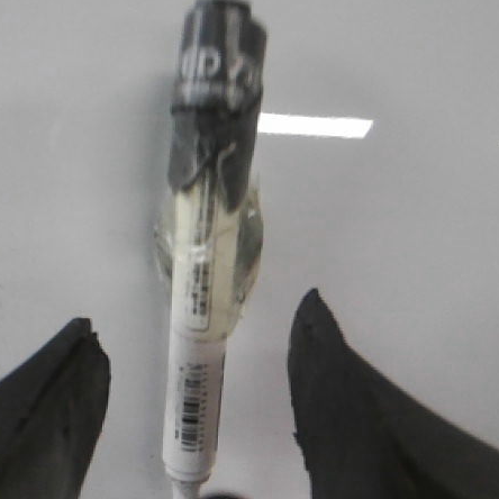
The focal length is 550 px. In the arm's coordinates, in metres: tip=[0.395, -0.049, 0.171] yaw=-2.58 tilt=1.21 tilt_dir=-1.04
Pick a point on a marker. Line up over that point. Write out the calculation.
Marker: pixel (214, 228)
Going straight down, the gripper lands at: (180, 478)
Gap right in the picture ≈ 0.001 m
Gap up in the picture ≈ 0.032 m
Picture right, in the arm's axes = (cos(yaw), sin(yaw)) = (cos(-2.58), sin(-2.58)) = (-0.846, -0.533)
Picture up, in the arm's axes = (-sin(yaw), cos(yaw)) = (0.533, -0.846)
Move = gap right * picture right + gap up * picture up = 0.001 * (-0.846, -0.533) + 0.032 * (0.533, -0.846) = (0.016, -0.028) m
Target = tip + move = (0.395, -0.049) + (0.016, -0.028) = (0.411, -0.077) m
Length of the move = sqrt(0.016^2 + (-0.028)^2) = 0.032 m
Lined up before moving (within 0.02 m)? 0.032 >= 0.02, so no
